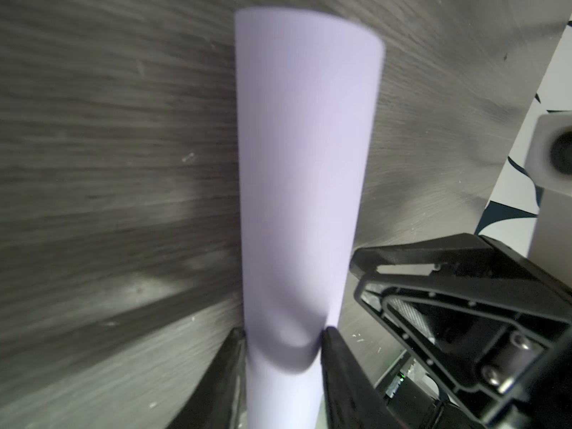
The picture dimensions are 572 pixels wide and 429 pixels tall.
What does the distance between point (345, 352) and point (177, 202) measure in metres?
0.071

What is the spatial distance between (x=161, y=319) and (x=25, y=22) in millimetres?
86

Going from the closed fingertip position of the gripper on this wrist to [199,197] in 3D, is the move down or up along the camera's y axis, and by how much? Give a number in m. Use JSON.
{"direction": "up", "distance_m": 0.053}

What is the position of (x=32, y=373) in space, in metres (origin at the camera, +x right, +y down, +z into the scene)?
(-0.074, 0.043, 0.070)

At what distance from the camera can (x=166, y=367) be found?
10.2 cm

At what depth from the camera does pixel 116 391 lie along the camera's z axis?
0.090 m

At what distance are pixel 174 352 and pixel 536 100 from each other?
2.314 feet

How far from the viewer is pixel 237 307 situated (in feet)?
0.388

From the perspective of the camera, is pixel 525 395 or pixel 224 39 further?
pixel 525 395

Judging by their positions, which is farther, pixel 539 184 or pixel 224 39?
pixel 539 184

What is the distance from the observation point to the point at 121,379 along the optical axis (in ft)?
0.295

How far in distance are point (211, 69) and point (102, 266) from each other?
6.4cm

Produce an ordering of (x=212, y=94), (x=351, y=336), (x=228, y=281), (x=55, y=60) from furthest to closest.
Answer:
(x=351, y=336) > (x=228, y=281) > (x=212, y=94) > (x=55, y=60)

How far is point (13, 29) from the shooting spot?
0.044m

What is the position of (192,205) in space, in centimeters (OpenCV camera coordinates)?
(-3.3, -0.3, 8.3)

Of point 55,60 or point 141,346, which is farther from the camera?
point 141,346

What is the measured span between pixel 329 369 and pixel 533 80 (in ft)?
1.797

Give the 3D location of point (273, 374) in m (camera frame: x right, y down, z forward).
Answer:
(-0.005, 0.059, 0.097)

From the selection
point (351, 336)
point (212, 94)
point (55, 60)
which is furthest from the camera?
point (351, 336)

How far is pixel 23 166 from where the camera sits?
0.052 m

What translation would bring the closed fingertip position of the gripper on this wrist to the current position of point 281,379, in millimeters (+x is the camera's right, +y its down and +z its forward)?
(1, 14, 2)

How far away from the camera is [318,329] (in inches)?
3.65

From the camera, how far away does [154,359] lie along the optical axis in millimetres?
97

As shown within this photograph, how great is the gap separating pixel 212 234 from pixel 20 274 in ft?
0.169

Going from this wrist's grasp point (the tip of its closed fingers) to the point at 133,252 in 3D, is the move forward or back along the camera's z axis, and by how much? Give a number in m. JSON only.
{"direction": "back", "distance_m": 0.020}

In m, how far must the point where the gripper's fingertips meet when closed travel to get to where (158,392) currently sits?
0.058

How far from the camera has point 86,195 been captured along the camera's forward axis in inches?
2.44
